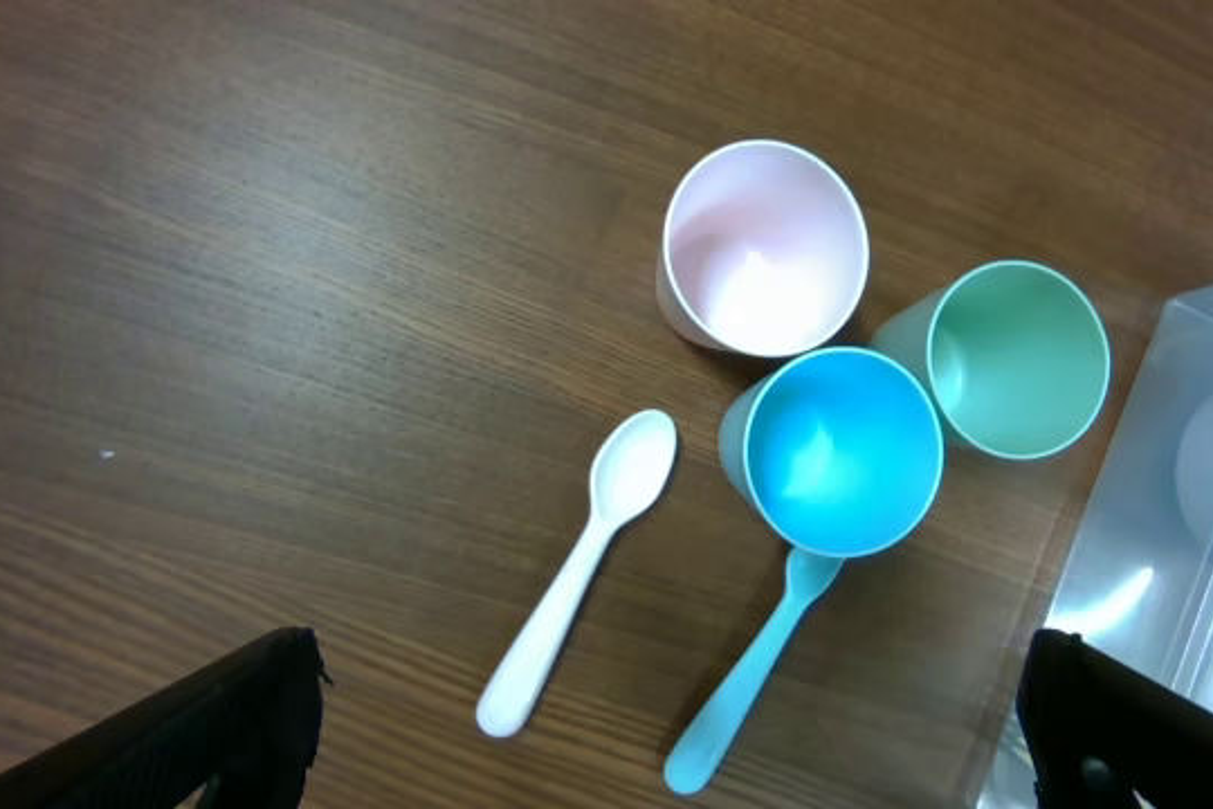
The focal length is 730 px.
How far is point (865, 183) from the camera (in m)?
0.357
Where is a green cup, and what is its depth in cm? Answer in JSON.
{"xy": [1000, 340], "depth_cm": 33.2}
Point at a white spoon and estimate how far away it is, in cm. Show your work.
Pixel: (636, 452)
Opposite edges: (498, 735), (659, 412)
Apparent size = √((659 − 498)² + (735 − 412)²) = 361 px
Real size ≈ 15.8 cm
Distance from the camera = focal length × real size ÷ apparent size = 730 × 15.8 ÷ 361 = 32.0 cm
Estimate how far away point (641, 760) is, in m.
0.332
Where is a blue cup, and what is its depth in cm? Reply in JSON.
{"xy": [832, 439], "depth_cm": 33.5}
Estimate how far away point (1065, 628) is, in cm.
35.2
